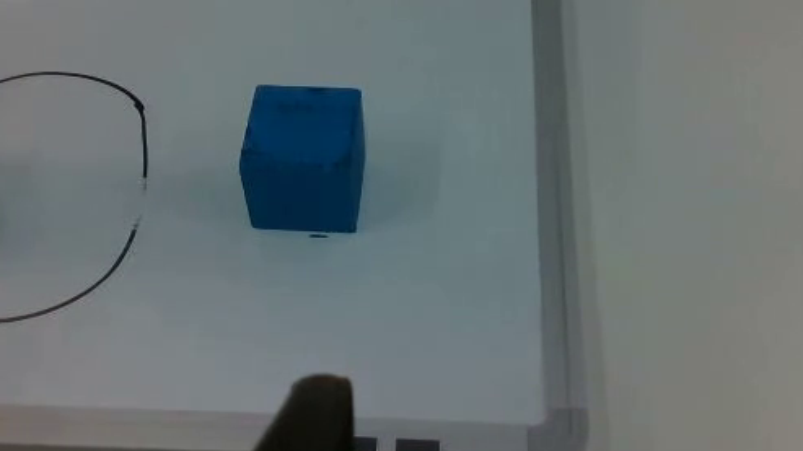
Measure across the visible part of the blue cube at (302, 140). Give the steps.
Physical span ≈ 6.8 cm
Edges: (300, 229), (304, 86)
Span in pixels = √((304 - 300)² + (229 - 86)²) = 143 px
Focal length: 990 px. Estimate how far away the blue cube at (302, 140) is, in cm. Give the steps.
Distance from the camera = focal length · physical span / span in pixels = 990 · 6.8 / 143 = 47.1 cm
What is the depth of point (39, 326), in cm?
45.2
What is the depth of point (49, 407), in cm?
42.6
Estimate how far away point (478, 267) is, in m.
0.46
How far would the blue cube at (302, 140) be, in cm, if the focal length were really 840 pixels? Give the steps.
Distance from the camera = focal length · physical span / span in pixels = 840 · 6.8 / 143 = 39.9 cm
